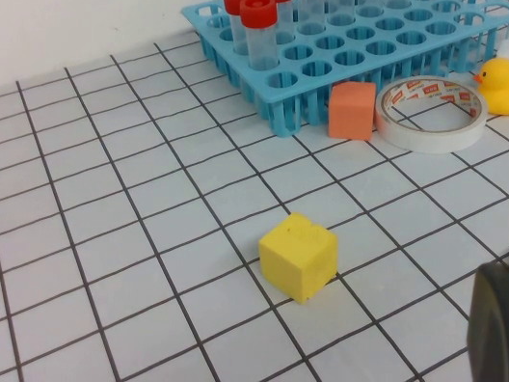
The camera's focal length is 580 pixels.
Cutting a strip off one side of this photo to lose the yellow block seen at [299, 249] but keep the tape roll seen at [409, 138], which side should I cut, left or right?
left
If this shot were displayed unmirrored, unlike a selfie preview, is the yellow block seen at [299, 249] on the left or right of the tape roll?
left
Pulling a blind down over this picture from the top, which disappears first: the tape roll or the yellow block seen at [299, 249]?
the tape roll
